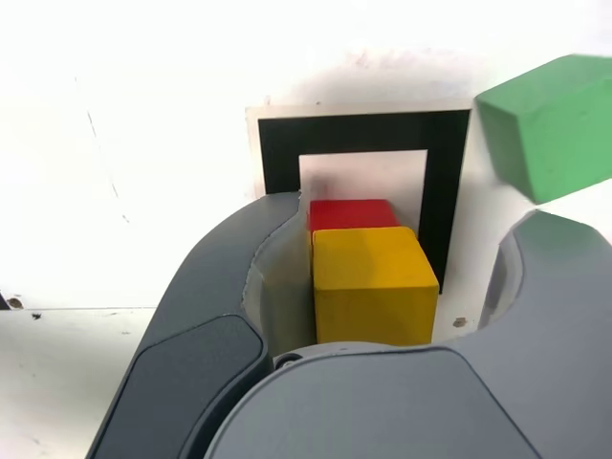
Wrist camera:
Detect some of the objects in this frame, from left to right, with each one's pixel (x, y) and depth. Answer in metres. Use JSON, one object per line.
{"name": "red cube", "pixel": [351, 213], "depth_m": 0.177}
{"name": "green cube", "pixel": [548, 128], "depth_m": 0.133}

